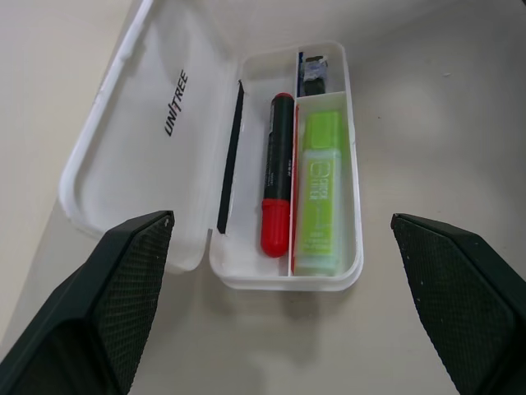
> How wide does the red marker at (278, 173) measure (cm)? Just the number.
1.7
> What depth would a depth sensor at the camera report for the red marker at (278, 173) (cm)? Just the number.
20.9
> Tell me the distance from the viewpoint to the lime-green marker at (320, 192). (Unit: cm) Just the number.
19.7
